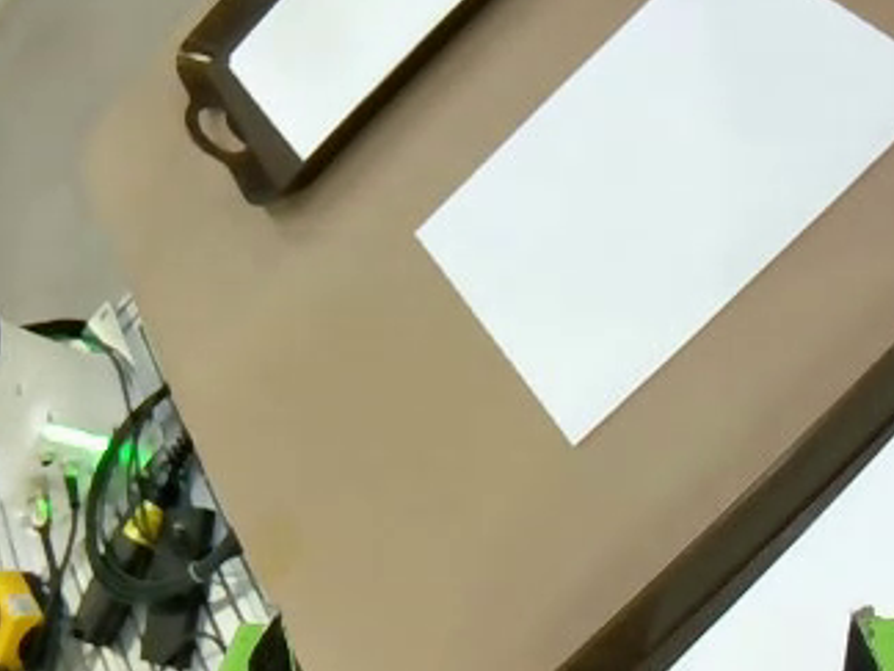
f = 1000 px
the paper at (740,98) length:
11.6 inches
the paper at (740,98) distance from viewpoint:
22.9 inches
